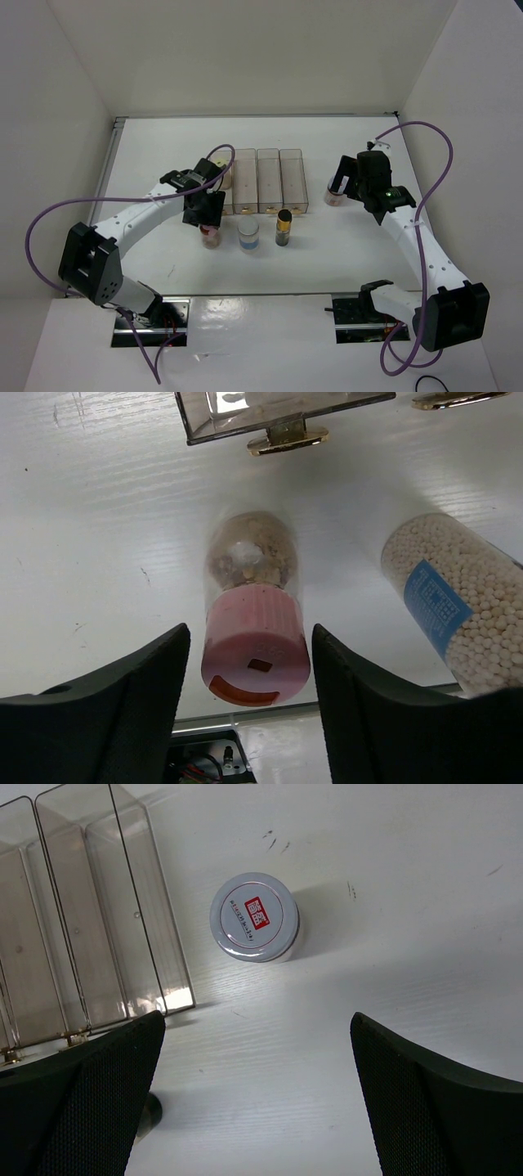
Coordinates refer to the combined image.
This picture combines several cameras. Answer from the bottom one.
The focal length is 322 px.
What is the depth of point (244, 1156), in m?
0.325
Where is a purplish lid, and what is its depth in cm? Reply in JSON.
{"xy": [254, 917], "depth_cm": 21.8}
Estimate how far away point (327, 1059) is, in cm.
30.6
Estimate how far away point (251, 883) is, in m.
0.218
